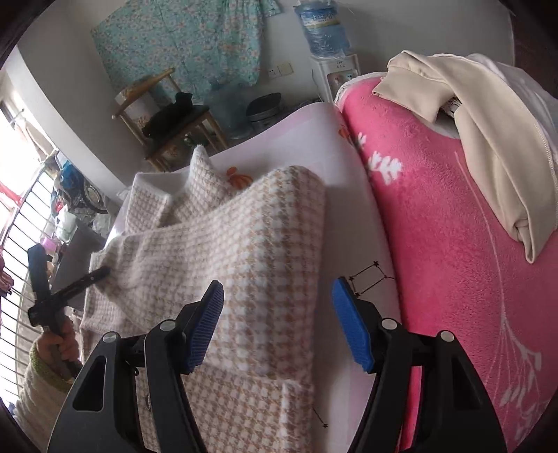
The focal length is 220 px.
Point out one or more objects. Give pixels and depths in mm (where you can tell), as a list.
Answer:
- cream garment (488, 139)
- pink fleece blanket (435, 244): 149 mm

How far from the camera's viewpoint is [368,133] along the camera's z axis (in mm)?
254

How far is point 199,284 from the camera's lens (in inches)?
8.02

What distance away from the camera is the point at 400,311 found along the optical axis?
15.6 cm

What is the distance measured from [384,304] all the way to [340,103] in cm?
34.6

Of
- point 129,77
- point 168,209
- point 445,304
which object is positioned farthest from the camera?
point 129,77

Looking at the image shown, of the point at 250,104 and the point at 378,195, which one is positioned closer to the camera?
the point at 378,195

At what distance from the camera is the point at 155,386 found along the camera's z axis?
0.043 meters

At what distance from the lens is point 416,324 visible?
14.1 centimetres

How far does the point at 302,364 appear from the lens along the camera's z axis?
0.458ft

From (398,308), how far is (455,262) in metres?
0.062

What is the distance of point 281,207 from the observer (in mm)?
186

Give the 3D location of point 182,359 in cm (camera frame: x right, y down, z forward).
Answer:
(-3.4, 4.7, 6.2)

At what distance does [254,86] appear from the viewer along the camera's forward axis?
4.449 ft

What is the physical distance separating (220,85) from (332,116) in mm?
1473

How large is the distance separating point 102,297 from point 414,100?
1.857 ft

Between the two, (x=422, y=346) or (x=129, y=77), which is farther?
(x=129, y=77)

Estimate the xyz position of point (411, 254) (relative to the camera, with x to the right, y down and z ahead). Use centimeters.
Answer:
(12.2, 2.2, 16.7)
